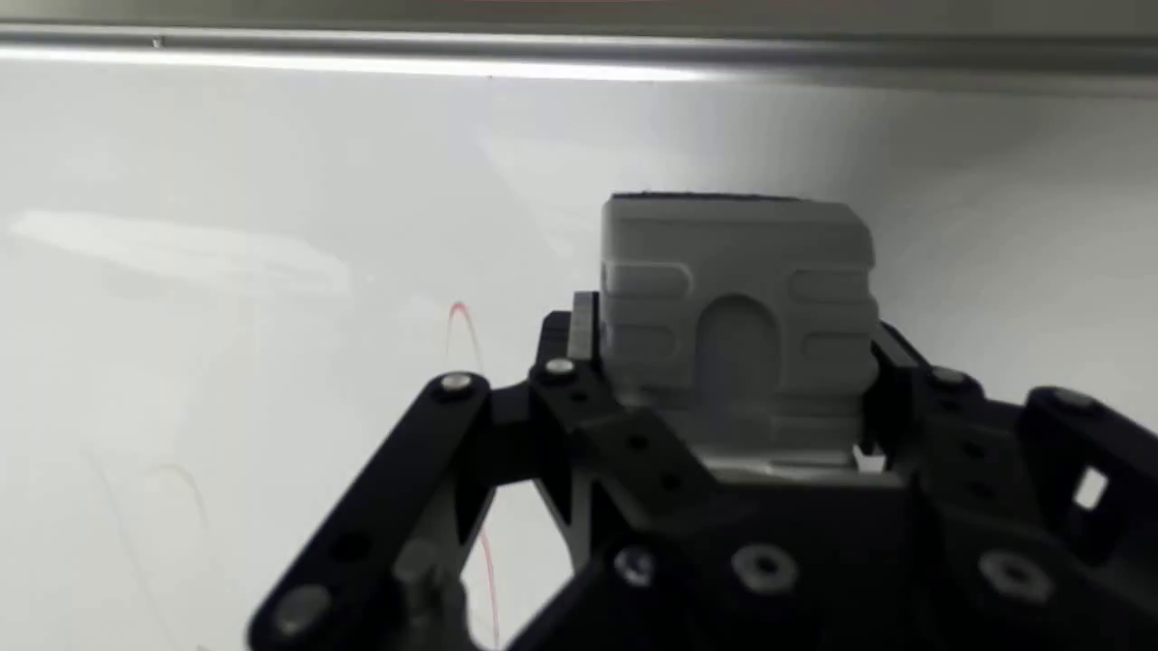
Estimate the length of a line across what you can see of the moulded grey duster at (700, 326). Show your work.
Actual size: about 6.0 cm
Endpoints: (597, 320), (872, 337)
Apparent size = sqrt((872 - 597)^2 + (337 - 320)^2) = 276 px
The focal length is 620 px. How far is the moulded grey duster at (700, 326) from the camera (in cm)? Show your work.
Depth = focal length * actual size / apparent size = 620 * 6.0 / 276 = 13.5 cm
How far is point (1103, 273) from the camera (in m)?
0.207
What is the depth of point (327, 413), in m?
0.306
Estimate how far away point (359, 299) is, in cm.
28.3
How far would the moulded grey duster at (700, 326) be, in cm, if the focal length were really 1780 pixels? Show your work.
Depth = focal length * actual size / apparent size = 1780 * 6.0 / 276 = 38.7 cm
